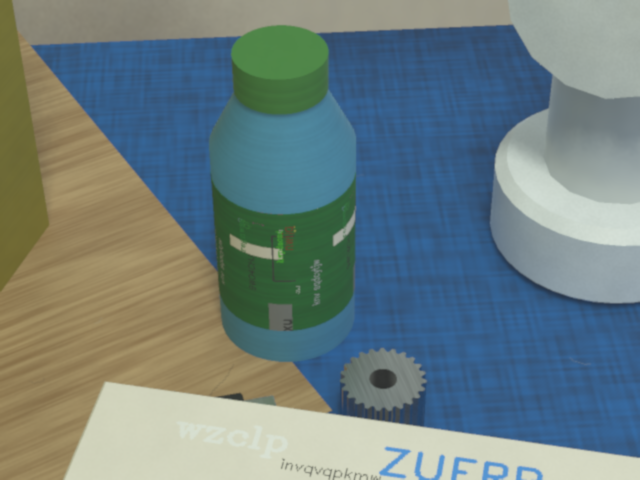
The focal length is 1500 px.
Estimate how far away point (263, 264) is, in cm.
48.9
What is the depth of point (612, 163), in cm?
51.6
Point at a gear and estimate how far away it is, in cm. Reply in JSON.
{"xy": [383, 388], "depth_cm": 49.1}
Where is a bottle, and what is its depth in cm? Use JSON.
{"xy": [284, 199], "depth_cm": 47.0}
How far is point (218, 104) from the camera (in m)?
0.633
